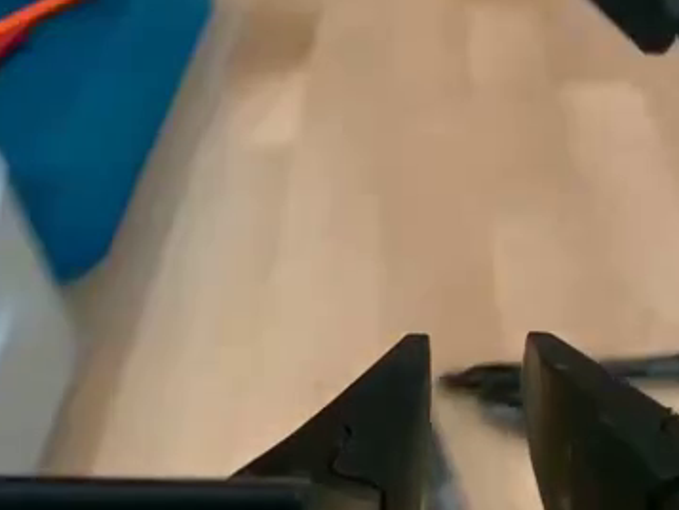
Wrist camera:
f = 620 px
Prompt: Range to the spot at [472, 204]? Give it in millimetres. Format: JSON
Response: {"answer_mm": 277}

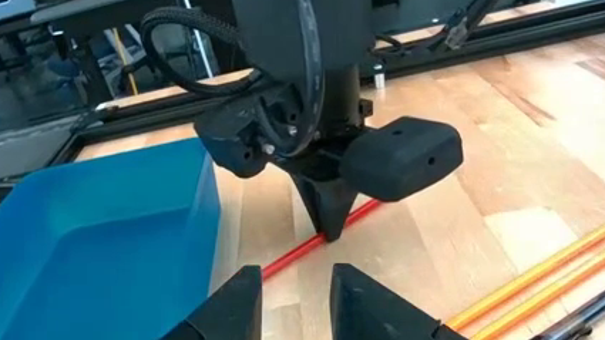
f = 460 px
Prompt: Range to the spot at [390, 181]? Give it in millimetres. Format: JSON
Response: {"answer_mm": 244}

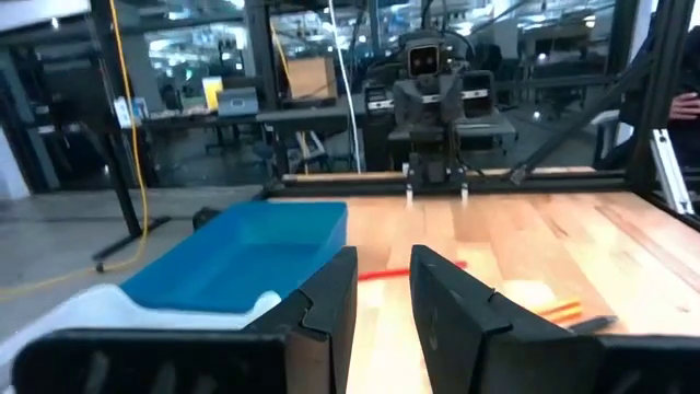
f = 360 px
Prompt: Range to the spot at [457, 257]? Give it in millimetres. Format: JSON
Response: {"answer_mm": 474}

